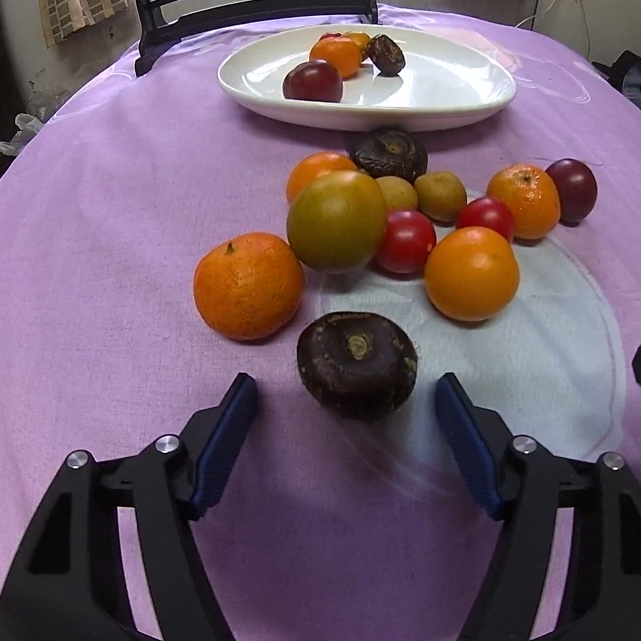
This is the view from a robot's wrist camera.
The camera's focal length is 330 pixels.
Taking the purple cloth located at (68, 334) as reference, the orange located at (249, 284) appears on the right side in the photo.
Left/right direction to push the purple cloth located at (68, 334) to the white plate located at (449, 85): right.
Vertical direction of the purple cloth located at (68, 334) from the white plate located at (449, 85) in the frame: down
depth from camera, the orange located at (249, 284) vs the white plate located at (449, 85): closer
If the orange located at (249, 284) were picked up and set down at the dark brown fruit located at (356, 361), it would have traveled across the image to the right.
